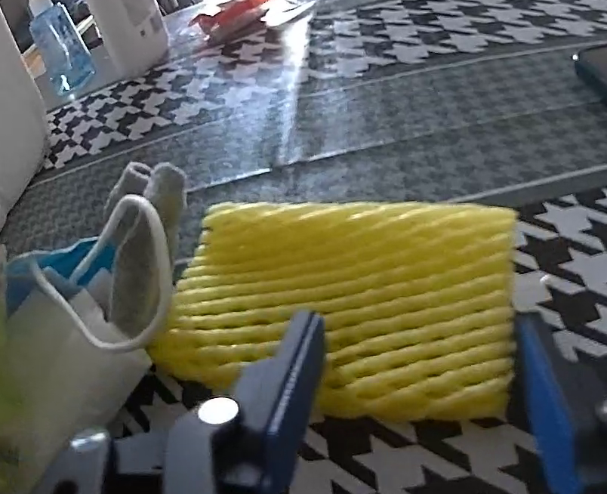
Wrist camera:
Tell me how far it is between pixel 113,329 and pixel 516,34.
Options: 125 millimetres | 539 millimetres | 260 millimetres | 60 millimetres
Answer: 260 millimetres
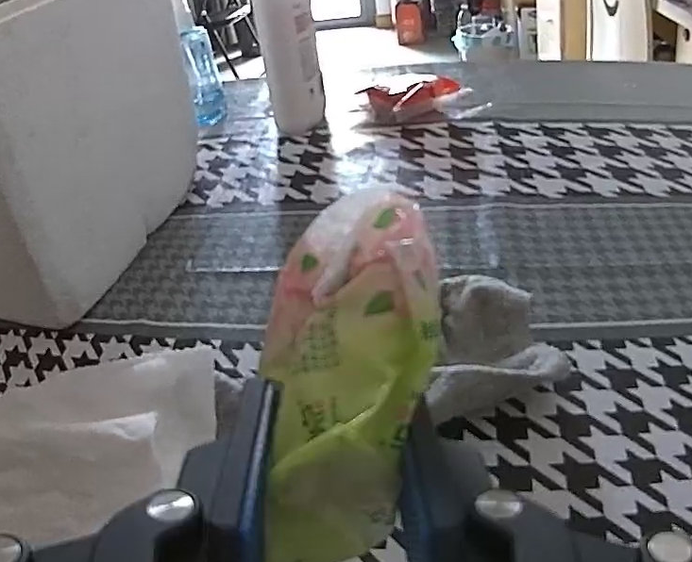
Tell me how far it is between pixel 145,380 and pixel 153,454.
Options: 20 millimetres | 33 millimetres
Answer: 33 millimetres
